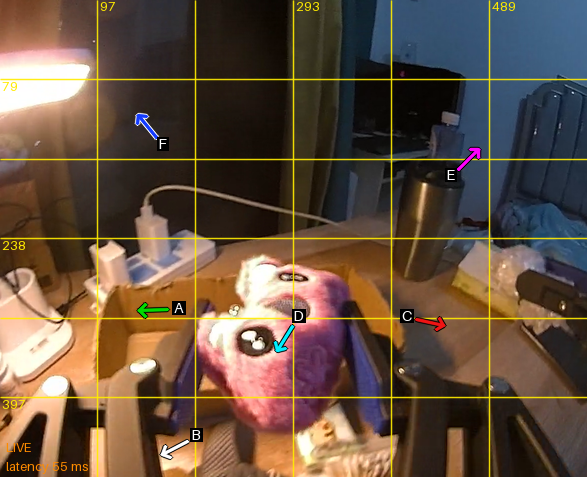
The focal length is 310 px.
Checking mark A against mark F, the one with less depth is mark A.
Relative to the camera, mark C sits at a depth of 35.4 centimeters.
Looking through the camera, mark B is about 19.3 centimeters away.
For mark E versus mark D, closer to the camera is mark D.
